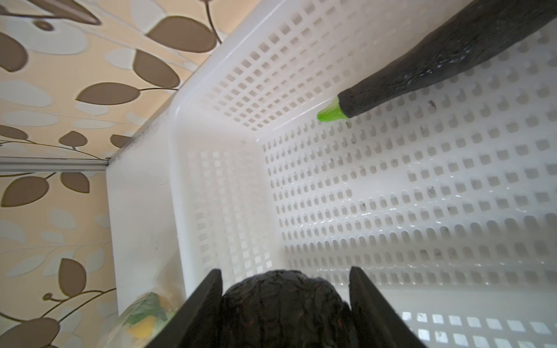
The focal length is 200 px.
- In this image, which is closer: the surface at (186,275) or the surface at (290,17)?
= surface at (290,17)
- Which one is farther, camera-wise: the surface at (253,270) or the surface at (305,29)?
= surface at (253,270)
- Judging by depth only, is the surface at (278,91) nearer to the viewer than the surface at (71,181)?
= yes
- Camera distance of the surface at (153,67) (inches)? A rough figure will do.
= 14
